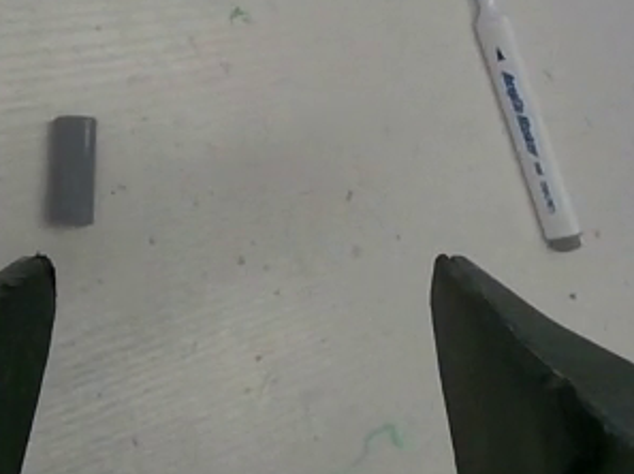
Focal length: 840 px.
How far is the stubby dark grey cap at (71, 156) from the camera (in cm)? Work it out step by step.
Physical size ≈ 3.0 cm
Edge pixels: (70, 225), (73, 116)
Size in pixels = sqrt((73 - 70)^2 + (225 - 116)^2) = 109 px
Distance = focal length * physical size / size in pixels = 840 * 3.0 / 109 = 23.1 cm
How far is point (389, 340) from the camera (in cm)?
28.1
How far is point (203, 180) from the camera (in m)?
0.254
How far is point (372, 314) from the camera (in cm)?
27.8
